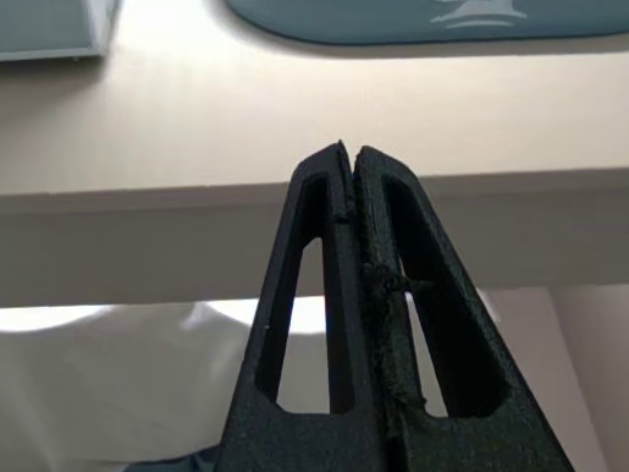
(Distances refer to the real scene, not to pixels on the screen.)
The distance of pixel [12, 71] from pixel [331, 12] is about 20.6 cm.
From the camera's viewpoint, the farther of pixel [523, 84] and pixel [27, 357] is pixel [27, 357].
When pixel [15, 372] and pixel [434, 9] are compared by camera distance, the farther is pixel [15, 372].
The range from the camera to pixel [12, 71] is 50.2 cm.
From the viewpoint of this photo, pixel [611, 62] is 49.3 cm away.
